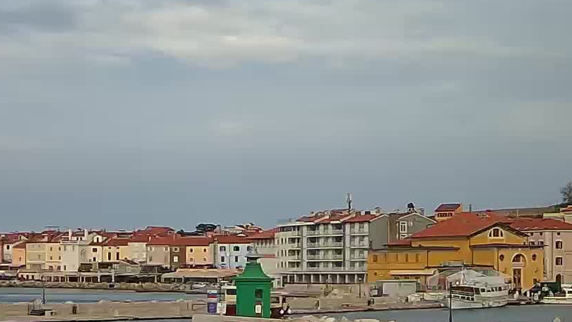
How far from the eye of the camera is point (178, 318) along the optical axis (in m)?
72.8

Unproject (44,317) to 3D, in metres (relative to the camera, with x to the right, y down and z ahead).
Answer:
(-12.47, 8.06, 67.94)

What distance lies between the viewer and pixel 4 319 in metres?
65.6

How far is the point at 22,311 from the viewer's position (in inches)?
2698

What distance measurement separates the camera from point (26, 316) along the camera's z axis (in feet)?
222

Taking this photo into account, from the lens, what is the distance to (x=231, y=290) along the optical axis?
61.3m

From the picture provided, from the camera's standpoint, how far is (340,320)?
53.8m

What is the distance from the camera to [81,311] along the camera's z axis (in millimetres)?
71169

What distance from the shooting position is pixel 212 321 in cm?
5731

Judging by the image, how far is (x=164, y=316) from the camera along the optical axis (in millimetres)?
73233

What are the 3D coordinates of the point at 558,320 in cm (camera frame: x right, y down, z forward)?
(884, 518, 4318)
